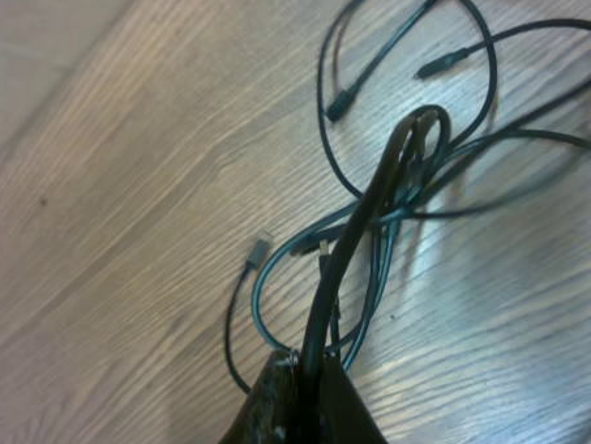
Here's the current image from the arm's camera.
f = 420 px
**Which is nearer to the camera, would you say: the point at 560,265 or the point at 198,97?**
The point at 560,265, by the look of it.

**How far would I have to move to get from the point at 441,22 to the point at 163,260 in a straight line?**
Just about 0.30 m.

**Taking the point at 441,22 as the closer one, how much farther is the point at 21,38?**
0.08 m more distance.

**between the point at 163,260 and the point at 298,45 which is further from camera**
Probably the point at 163,260.

**Camera-to-point at 305,315 range?**
The depth is 0.34 m.

